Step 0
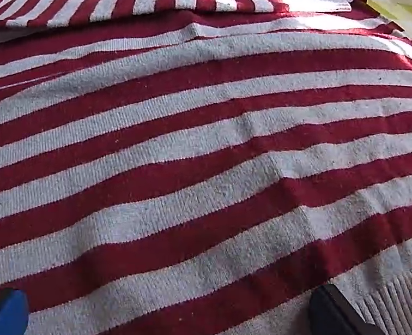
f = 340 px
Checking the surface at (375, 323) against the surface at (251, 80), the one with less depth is the surface at (375, 323).
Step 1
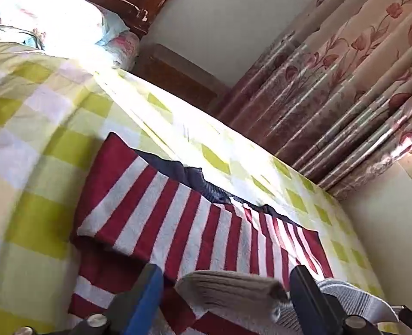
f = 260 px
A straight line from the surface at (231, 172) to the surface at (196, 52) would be 146 centimetres long.
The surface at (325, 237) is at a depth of 53 centimetres.
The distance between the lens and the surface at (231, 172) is 47 centimetres.
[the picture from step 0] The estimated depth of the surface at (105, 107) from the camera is 17 centimetres.
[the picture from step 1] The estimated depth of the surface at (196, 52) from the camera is 169 centimetres.
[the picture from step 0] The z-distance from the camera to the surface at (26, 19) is 22 centimetres.
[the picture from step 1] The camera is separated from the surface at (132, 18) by 141 centimetres.
